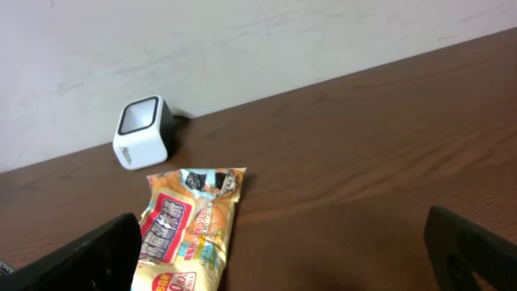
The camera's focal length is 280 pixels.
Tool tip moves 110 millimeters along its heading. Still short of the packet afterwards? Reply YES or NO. YES
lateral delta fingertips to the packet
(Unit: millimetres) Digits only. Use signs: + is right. -99
